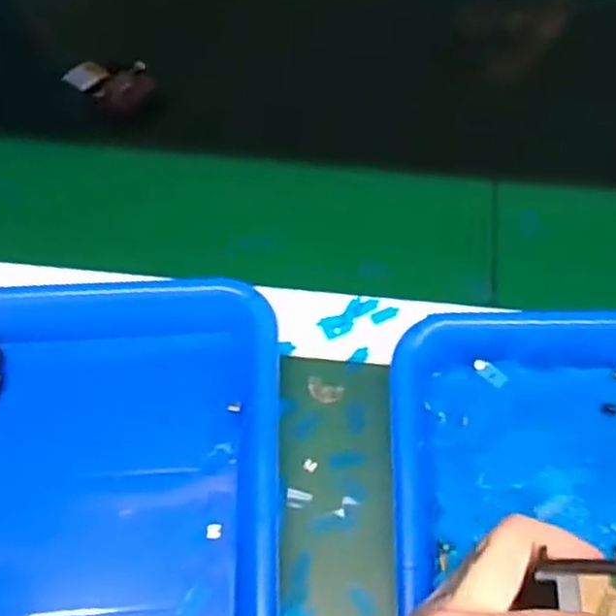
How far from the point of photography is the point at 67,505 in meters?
0.350

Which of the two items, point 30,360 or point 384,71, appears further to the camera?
point 384,71

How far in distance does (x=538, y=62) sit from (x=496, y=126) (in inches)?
4.48

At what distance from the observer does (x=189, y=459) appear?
0.354m

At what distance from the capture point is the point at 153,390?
1.209ft

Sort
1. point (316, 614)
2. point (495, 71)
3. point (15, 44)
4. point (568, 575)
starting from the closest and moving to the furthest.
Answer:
point (568, 575) < point (316, 614) < point (15, 44) < point (495, 71)

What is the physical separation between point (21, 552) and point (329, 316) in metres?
0.184

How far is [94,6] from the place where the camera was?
39.99 inches

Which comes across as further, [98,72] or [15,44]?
[15,44]

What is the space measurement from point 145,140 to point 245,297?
0.857 m

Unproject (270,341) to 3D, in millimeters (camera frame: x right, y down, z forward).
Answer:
(-17, 17, 354)

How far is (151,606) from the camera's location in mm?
317

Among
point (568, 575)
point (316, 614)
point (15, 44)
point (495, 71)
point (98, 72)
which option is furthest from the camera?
point (495, 71)

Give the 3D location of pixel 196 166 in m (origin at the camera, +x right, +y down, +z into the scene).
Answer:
(-0.172, -0.223, 1.184)

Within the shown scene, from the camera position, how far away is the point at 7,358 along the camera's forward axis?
1.249 ft

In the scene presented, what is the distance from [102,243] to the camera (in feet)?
3.972

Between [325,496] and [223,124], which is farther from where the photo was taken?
[223,124]

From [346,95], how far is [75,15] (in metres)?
0.391

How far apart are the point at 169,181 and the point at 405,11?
450mm

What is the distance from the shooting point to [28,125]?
3.498 ft

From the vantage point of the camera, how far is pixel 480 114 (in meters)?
1.139

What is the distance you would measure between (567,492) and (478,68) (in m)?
0.918

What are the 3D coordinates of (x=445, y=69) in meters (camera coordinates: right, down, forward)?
(0.217, -0.369, 1.115)
